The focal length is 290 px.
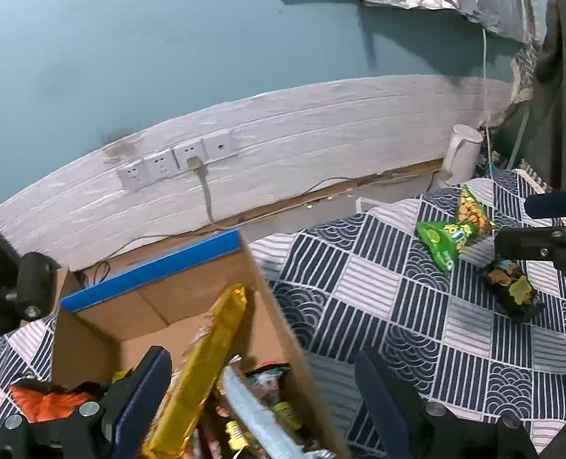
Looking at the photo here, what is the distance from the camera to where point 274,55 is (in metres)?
0.66

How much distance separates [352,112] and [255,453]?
886 millimetres

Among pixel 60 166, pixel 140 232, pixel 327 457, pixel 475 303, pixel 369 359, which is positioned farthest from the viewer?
pixel 140 232

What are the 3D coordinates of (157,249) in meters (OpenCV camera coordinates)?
(-0.423, 0.061, 0.924)

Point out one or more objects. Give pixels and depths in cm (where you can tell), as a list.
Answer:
- long gold pack (196, 379): 20.4 cm
- cardboard box (268, 326)
- silver pack (268, 426): 17.5 cm
- black clamp (30, 284): 62.4 cm
- small dark snack pack (509, 292): 29.7 cm

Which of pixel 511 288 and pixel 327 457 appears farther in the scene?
pixel 511 288

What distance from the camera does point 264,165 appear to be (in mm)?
875

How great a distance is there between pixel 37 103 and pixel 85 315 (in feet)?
2.01

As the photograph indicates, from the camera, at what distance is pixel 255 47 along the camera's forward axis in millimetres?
627

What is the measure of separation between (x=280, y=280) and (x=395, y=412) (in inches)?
11.37

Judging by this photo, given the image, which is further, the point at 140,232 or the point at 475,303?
the point at 140,232

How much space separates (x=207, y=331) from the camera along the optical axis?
0.798 ft

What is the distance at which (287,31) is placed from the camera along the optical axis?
2.027 ft

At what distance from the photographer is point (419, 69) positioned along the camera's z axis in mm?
783

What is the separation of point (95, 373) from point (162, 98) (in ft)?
2.08

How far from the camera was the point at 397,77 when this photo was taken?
0.79 metres

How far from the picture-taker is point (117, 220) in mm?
808

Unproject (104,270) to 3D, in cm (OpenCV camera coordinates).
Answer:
(-62.8, 12.6, 88.5)
